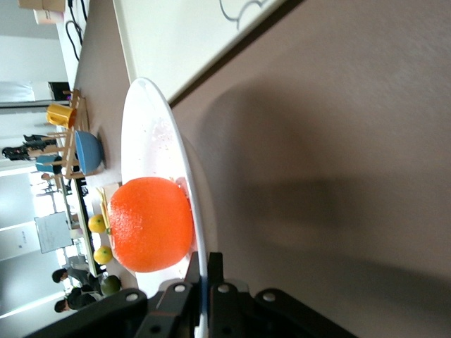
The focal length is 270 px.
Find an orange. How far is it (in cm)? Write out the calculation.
Pixel: (151, 217)
Edge pixels: (147, 178), (155, 270)
Apparent size = √((155 − 147)² + (270 − 178)²) = 92 px
Physical size ≈ 6.3 cm
Depth = focal length × physical size ÷ apparent size = 270 × 6.3 ÷ 92 = 18.5 cm
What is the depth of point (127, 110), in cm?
23.1
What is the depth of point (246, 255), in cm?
26.9
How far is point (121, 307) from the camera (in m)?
0.103
